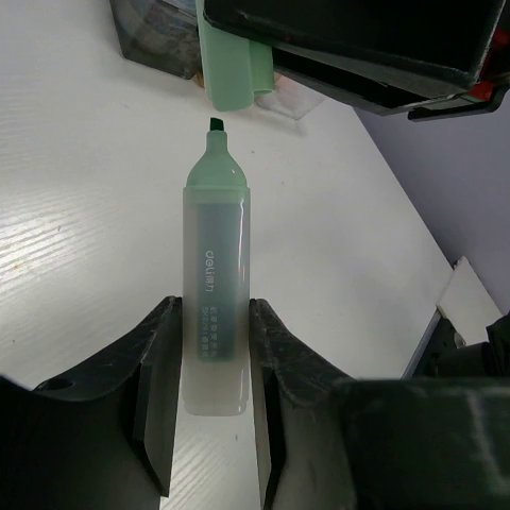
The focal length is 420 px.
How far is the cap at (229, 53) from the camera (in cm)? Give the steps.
True size ≈ 2.3 cm
Opposite edges: (201, 57), (270, 49)
Size in the image = sqrt((270 - 201)^2 + (57 - 49)^2) = 69 px
Distance = focal length * true size / size in the image = 420 * 2.3 / 69 = 14.0 cm
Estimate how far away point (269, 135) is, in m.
0.455
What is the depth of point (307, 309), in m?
0.377
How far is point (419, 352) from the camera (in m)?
0.478
